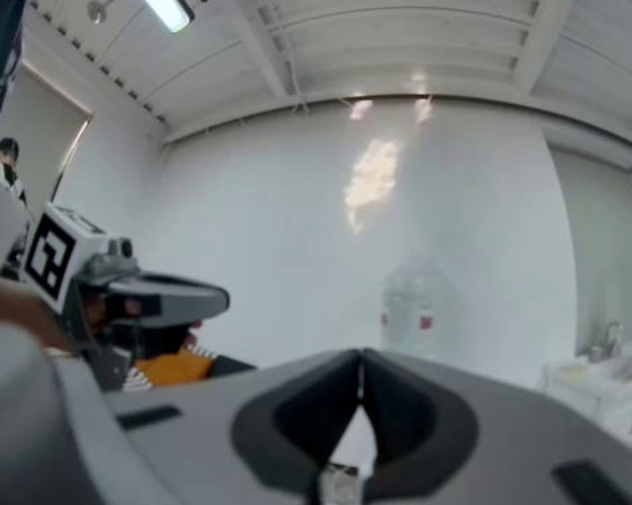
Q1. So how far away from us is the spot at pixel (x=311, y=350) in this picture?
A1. I'd estimate 1.13 m.

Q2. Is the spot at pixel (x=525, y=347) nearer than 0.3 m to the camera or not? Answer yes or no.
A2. no

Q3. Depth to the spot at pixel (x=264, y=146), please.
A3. 1.70 m.

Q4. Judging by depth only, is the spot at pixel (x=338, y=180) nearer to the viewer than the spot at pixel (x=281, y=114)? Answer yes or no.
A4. yes

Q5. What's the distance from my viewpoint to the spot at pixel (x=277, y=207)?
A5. The camera is 1.46 m from the spot at pixel (x=277, y=207).

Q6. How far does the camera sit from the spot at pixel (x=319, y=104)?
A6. About 1.61 m from the camera.

